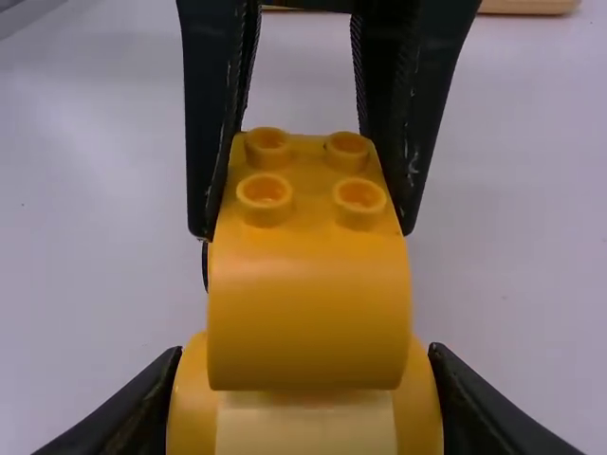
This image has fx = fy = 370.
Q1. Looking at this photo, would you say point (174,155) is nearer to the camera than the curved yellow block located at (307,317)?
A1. no

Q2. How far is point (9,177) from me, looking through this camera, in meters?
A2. roughly 0.172 meters

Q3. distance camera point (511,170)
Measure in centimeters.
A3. roughly 17.3 centimeters

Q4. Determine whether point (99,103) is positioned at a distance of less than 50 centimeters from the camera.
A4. yes

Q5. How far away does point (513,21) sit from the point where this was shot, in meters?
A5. roughly 0.316 meters

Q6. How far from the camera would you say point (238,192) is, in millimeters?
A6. roughly 67 millimeters

